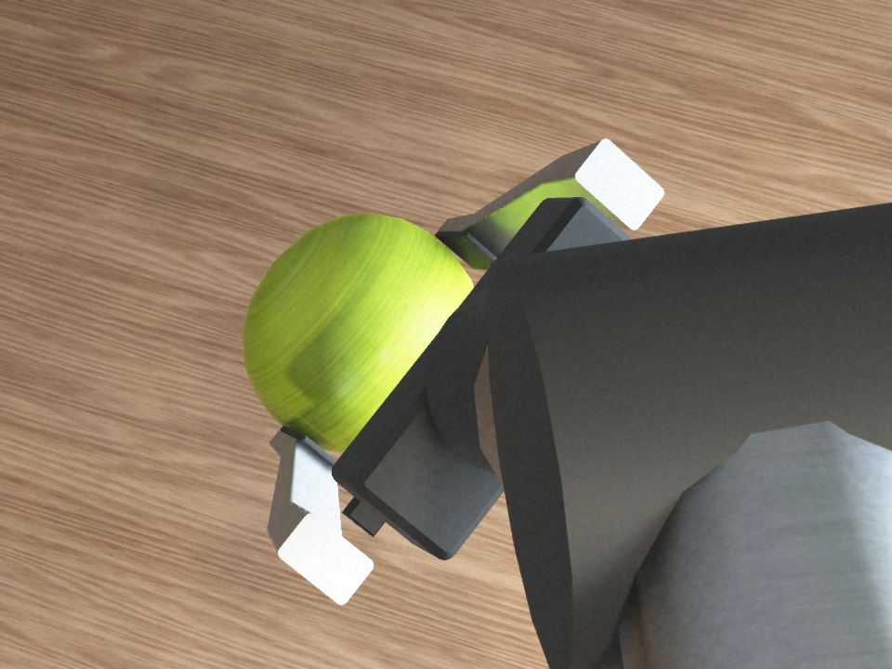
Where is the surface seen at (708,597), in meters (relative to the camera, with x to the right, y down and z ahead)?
(0.038, 0.038, 0.301)

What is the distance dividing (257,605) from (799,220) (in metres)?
0.527

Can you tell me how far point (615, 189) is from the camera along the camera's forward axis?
0.511 meters

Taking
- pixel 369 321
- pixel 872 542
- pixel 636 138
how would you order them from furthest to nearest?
pixel 636 138 → pixel 369 321 → pixel 872 542

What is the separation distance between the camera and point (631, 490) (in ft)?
1.033

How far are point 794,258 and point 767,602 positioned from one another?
0.202ft

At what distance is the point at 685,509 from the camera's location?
1.029 feet

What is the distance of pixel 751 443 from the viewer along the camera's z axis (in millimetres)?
315

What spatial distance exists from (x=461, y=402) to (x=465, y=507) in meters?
0.041

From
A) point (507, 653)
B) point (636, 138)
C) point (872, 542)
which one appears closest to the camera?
point (872, 542)

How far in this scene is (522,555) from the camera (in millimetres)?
370

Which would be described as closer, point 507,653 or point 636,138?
point 507,653

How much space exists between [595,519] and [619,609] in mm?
17

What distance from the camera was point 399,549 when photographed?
33.66 inches

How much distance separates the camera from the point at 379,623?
833 millimetres

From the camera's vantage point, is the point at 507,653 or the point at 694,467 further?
the point at 507,653

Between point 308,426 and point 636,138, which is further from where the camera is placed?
point 636,138

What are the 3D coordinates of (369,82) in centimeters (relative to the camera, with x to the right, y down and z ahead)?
(-3.8, -12.4, 103.3)

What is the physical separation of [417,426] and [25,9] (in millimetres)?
665

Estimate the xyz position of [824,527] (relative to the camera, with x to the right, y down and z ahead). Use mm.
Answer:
(55, 28, 303)

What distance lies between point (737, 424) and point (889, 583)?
1.37 inches

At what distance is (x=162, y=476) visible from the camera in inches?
34.65

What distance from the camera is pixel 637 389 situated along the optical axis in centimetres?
31.7
